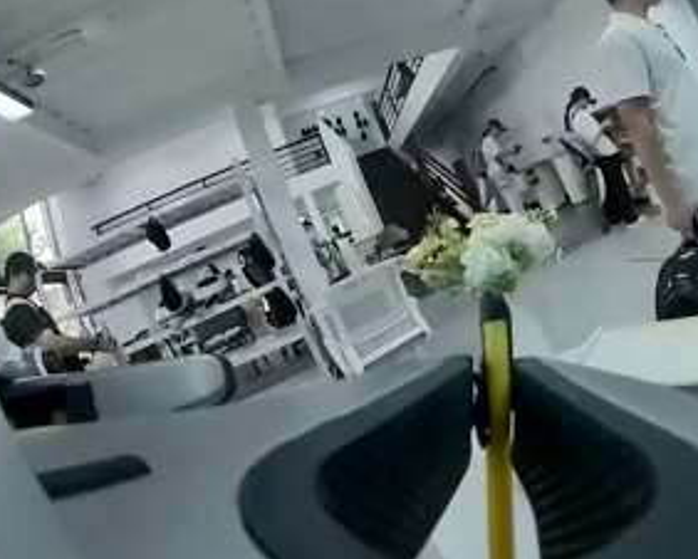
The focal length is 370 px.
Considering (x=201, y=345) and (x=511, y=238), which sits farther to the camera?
(x=201, y=345)

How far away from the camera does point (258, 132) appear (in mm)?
3238

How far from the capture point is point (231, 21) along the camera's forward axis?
7.584 ft

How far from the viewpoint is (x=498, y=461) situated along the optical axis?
0.11 metres

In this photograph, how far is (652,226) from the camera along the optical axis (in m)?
2.50

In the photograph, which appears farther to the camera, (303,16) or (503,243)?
(303,16)

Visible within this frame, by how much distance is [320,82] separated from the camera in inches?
125.59

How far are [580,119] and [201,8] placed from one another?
10.566 feet

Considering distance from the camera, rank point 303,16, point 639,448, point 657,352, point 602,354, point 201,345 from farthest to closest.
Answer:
point 201,345
point 303,16
point 602,354
point 657,352
point 639,448

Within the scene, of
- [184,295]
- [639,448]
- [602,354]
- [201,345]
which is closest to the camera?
[639,448]

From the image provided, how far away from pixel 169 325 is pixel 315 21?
2528mm

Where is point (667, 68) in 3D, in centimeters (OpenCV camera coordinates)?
(76.6, -50.6, 58.5)

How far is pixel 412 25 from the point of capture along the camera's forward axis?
3.05 m

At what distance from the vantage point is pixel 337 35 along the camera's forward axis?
2.92 meters

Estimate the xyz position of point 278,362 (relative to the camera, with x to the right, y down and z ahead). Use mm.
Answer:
(-674, 783, 3809)

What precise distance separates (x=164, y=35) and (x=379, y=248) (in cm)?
325.1

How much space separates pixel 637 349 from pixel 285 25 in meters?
3.11

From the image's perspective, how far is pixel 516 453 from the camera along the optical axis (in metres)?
0.10

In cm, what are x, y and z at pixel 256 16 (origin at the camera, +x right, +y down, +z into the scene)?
(-75.7, -168.6, 222.3)

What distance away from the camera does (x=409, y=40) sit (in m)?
3.13

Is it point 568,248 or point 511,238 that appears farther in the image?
point 568,248

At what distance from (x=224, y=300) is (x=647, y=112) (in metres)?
2.89

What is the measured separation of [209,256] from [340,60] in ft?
6.66
